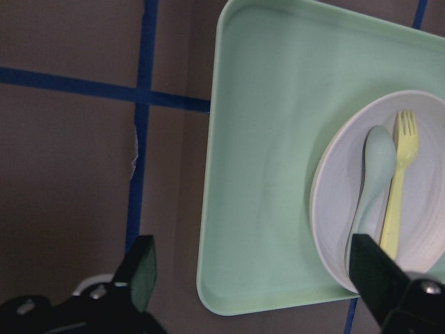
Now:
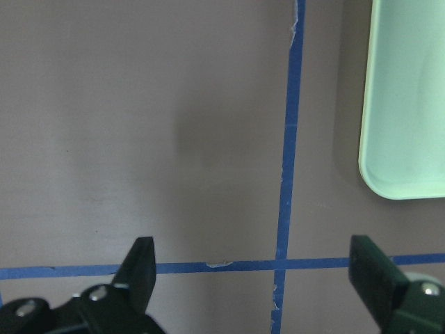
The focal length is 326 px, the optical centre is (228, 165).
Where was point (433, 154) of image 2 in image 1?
[263, 270]
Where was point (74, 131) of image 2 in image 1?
out of view
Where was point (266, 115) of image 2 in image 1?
[102, 237]
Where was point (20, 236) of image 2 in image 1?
out of view
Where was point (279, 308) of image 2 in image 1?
out of view
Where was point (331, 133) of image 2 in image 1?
[169, 254]
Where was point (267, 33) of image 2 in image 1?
[106, 161]
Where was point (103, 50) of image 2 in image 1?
out of view
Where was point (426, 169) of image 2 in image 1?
[257, 283]
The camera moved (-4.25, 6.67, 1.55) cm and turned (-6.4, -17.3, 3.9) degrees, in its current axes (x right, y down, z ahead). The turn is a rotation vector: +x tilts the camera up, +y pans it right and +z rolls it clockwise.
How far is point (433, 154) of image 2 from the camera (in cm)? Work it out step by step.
Same point in image 1: (263, 270)
Lens distortion: small
With the camera's turn undone = (263, 270) rotated by (6.4, 17.3, -3.9) degrees = (373, 232)
Shift in y = 232 - 154 = 78 px
Pixels from centre = 232 - 165 = 67 px
Depth = (focal length · move down - pixels from centre · move ahead) / shift = (326 · 6.67 - 67 · 1.55) / 78 = (2174.42 - 103.85) / 78 = 2070.57 / 78 = 26.5 cm
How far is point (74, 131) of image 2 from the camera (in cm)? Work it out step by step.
Same point in image 1: out of view, so can't triangulate
Depth by eye ≈ 23.8 cm
